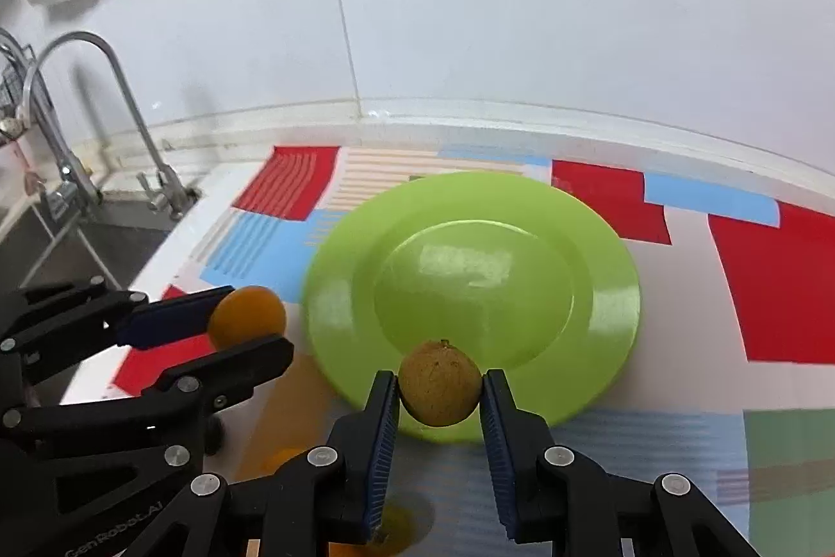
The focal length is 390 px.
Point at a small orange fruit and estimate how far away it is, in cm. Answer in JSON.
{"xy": [249, 313], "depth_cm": 15.3}
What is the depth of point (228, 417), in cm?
20.8
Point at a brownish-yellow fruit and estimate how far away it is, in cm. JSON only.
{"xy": [438, 379], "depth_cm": 10.3}
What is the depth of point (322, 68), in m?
0.330
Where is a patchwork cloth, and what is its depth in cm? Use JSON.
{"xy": [777, 278], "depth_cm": 24.1}
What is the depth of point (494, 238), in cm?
28.4
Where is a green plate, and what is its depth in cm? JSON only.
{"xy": [495, 264], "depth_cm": 26.9}
